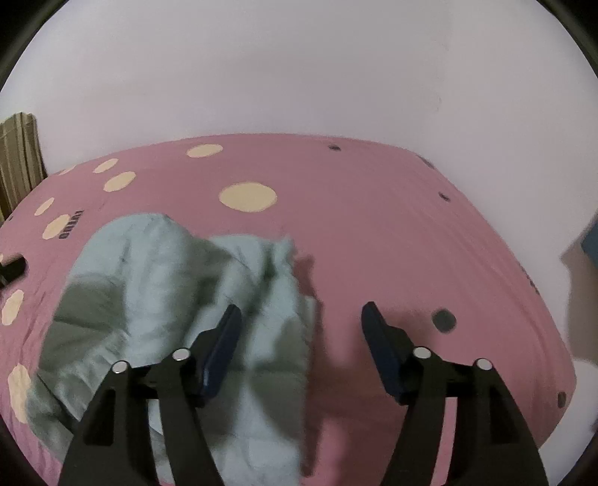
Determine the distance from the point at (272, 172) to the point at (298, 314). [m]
0.395 m
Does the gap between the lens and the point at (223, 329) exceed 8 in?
Nope
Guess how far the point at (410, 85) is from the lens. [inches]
23.3 in
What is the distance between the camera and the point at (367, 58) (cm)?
53.3 cm
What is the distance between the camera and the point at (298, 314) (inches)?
7.4 in
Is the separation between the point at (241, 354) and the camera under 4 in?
Nope
